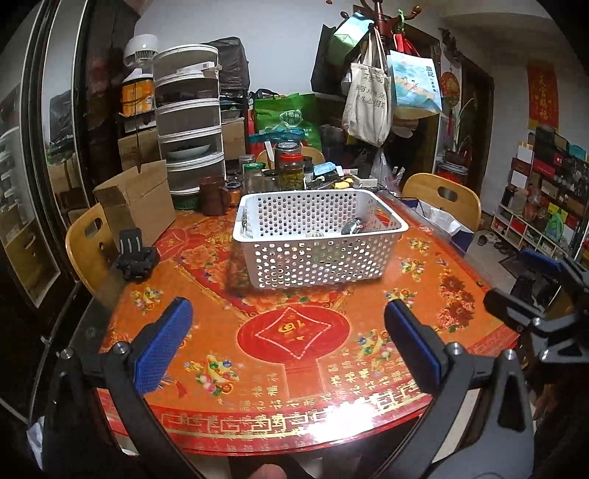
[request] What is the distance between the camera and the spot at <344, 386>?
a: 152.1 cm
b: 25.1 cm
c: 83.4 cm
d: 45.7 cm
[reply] b
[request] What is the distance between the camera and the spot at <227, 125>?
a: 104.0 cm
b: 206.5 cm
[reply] a
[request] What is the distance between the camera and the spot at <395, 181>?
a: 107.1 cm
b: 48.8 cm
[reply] a
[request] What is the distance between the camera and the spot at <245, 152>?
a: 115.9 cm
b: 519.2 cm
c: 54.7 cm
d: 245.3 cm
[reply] a
